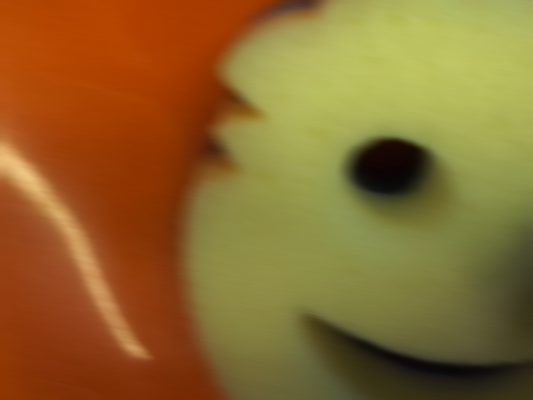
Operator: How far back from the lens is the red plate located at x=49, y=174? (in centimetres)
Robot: about 19.1 cm
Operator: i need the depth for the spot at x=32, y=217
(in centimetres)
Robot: about 19.4 cm
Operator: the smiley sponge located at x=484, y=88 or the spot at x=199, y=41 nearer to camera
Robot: the smiley sponge located at x=484, y=88
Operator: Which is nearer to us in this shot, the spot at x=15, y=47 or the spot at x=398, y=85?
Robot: the spot at x=398, y=85
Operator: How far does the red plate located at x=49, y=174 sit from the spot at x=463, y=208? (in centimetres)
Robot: about 9.0 cm
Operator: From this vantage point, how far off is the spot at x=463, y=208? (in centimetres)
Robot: about 15.0 cm
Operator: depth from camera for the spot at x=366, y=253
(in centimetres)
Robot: about 15.6 cm
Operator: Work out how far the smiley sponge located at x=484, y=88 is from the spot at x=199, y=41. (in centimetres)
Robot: about 6.4 cm
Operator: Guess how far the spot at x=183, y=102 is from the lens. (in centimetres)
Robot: about 18.5 cm
